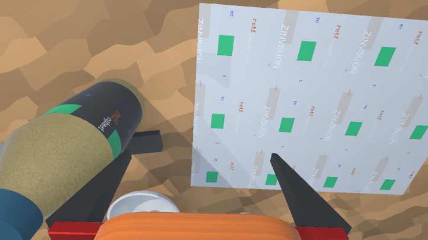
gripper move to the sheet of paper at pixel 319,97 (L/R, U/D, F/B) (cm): right: 12.7; up: 0.7; forward: 10.1
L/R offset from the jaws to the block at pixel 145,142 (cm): left: 6.4
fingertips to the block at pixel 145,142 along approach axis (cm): 8.4
